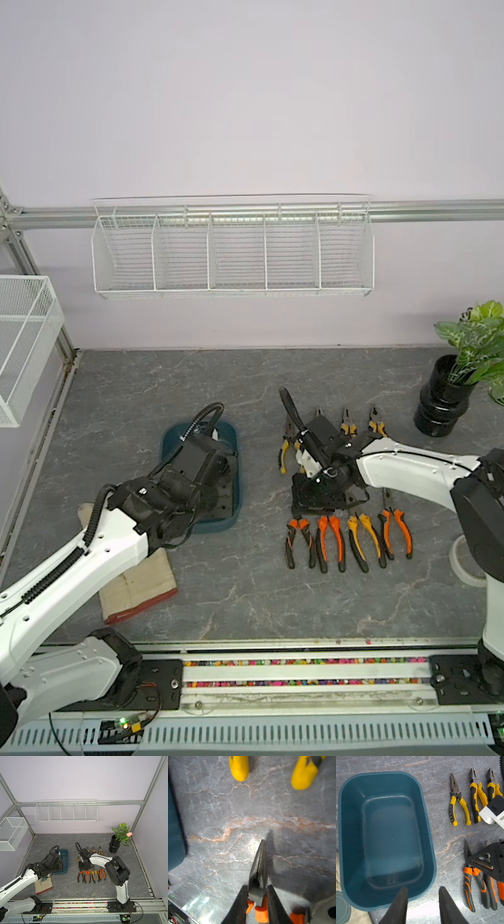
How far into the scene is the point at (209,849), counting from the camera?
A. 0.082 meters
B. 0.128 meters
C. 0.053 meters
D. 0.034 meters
B
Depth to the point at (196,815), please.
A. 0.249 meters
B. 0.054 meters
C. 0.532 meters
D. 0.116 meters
D
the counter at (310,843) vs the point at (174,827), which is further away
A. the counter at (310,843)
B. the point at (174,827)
B
